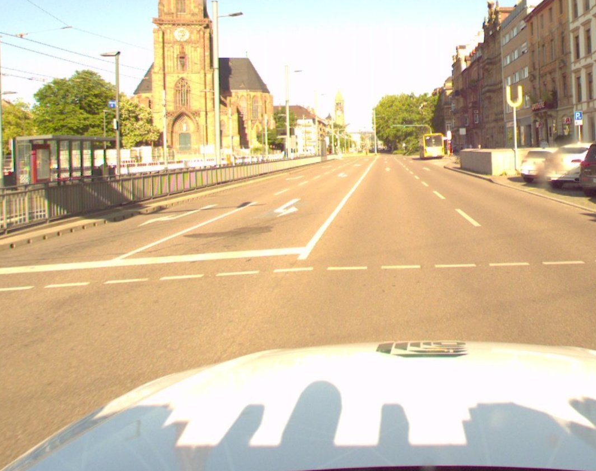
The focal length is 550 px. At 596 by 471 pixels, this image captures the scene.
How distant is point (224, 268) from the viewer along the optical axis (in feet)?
25.6

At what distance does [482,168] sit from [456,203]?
15.7 metres

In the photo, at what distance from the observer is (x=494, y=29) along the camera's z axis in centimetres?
7070

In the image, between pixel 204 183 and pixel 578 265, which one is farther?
pixel 204 183

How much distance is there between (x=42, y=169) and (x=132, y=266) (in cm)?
2679

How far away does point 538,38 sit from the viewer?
50.1m

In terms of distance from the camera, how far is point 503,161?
2576 centimetres

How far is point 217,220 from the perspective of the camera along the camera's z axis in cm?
1413

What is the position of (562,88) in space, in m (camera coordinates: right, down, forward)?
(23.69, -12.66, 44.21)

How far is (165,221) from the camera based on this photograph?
49.2ft

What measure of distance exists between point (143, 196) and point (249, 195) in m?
4.54

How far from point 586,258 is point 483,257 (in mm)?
1380

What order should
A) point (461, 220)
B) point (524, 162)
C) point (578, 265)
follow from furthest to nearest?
point (524, 162) → point (461, 220) → point (578, 265)

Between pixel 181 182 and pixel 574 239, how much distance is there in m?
16.9

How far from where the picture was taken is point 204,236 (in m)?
11.2

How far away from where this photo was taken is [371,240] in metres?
9.16

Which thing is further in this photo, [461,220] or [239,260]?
[461,220]

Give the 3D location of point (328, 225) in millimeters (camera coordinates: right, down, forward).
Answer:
(671, -210, 11232)

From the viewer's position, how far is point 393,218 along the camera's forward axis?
38.7 feet

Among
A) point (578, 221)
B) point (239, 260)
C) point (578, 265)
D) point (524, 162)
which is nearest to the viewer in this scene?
point (578, 265)

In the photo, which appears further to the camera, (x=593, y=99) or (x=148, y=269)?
(x=593, y=99)

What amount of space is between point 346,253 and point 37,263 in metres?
5.07

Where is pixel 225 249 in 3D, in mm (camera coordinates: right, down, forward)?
(-1073, 178, 9442)
